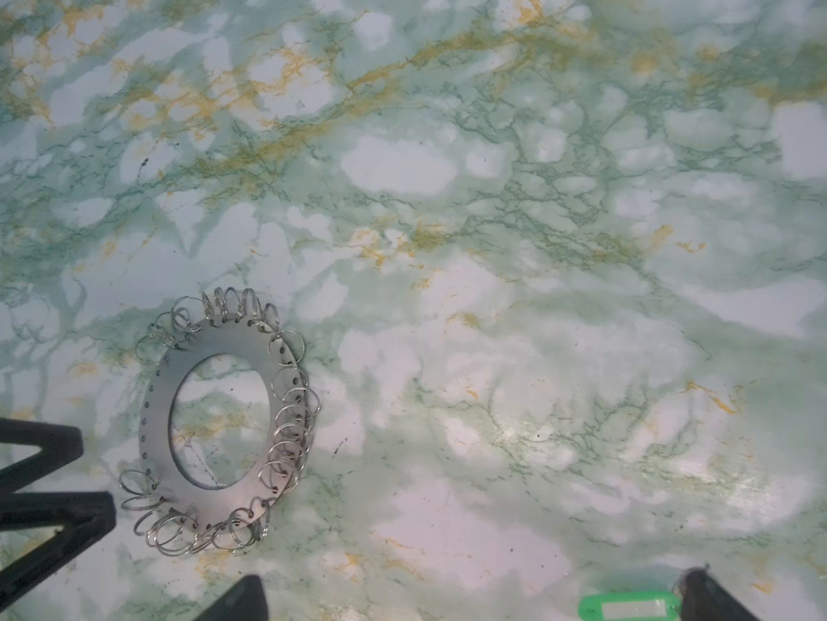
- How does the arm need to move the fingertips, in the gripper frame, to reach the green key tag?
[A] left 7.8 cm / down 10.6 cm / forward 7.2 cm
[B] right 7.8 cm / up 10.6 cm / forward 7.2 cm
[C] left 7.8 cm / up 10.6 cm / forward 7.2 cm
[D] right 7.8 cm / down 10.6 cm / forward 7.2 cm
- D
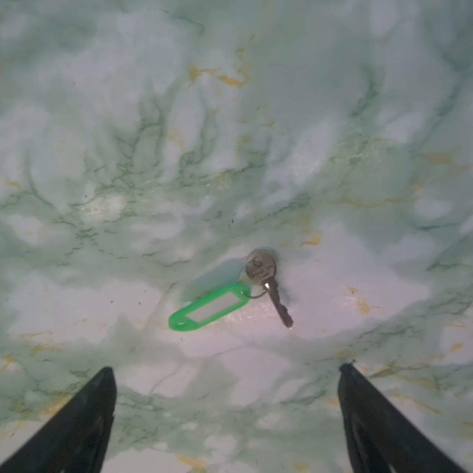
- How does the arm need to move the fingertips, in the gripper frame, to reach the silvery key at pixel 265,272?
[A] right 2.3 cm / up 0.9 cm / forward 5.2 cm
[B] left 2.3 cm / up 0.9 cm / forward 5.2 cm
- A
